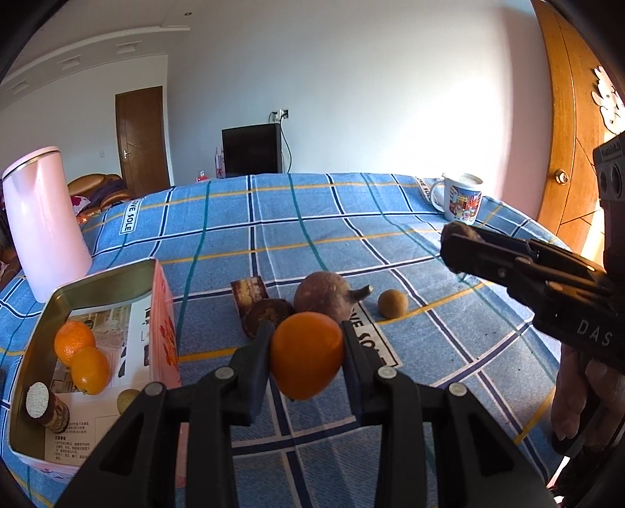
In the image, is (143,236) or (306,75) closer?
(143,236)

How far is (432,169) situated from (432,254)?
100.0 cm

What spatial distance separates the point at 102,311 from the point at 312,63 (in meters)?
1.712

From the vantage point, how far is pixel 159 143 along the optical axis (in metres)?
3.224

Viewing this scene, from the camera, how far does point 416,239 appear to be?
334 mm

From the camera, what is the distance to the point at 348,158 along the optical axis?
53.04 inches

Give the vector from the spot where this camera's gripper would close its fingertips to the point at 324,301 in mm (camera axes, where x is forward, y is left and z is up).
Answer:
(37, -13, 10)

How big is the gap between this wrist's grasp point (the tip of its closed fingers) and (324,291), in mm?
46

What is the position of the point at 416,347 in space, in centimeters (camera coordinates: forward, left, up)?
(17.3, -9.0, -6.6)

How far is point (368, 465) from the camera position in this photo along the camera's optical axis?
9.8 centimetres

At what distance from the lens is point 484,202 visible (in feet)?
1.398

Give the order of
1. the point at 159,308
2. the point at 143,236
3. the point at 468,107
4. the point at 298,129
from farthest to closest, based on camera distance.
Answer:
the point at 298,129
the point at 468,107
the point at 143,236
the point at 159,308

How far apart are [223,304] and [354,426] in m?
0.158

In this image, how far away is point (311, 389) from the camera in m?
0.096

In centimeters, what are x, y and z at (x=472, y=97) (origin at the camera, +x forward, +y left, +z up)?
(69.1, -77.7, 79.6)

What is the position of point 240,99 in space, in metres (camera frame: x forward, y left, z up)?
(1.738, 0.604, 1.546)

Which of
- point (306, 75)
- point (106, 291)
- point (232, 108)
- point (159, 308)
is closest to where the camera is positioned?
point (159, 308)

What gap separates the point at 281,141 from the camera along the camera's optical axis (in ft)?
5.250

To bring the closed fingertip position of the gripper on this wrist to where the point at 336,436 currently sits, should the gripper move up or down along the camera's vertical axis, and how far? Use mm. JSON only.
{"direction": "down", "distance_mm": 66}

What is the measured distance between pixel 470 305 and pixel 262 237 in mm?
285

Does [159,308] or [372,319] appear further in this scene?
[372,319]

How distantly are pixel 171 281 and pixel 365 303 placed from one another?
0.702 ft

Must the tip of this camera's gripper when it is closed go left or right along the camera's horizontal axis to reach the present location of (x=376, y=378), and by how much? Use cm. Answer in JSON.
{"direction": "right", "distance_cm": 2.5}

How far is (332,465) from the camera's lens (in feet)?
0.326

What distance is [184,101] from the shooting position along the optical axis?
8.093 ft

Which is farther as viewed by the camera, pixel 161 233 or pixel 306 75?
pixel 306 75

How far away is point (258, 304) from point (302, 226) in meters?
0.210
